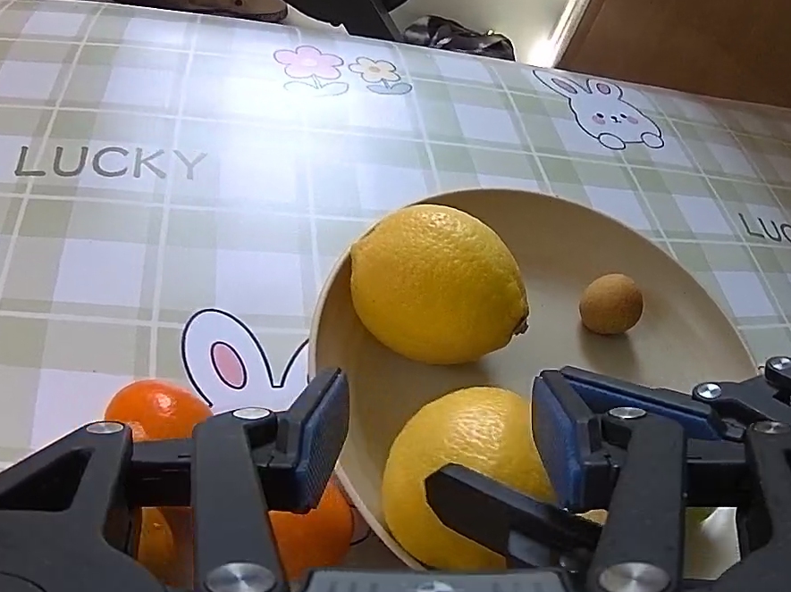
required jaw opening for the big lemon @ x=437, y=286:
6 centimetres
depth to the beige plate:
29 centimetres
